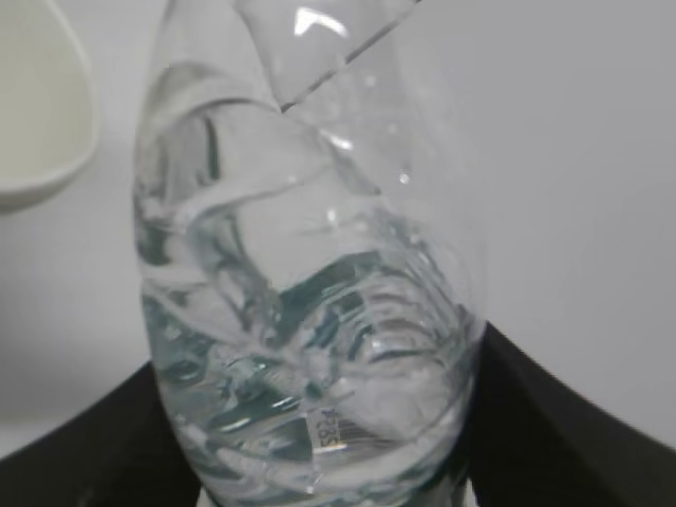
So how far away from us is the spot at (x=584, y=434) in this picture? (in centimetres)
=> 7.2
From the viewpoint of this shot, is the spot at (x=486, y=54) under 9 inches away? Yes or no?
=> No
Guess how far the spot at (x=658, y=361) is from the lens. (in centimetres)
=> 35.9
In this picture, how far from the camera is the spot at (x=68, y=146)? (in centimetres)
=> 28.6
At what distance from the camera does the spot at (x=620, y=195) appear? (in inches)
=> 15.4
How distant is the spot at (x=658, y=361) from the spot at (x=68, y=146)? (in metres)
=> 0.398
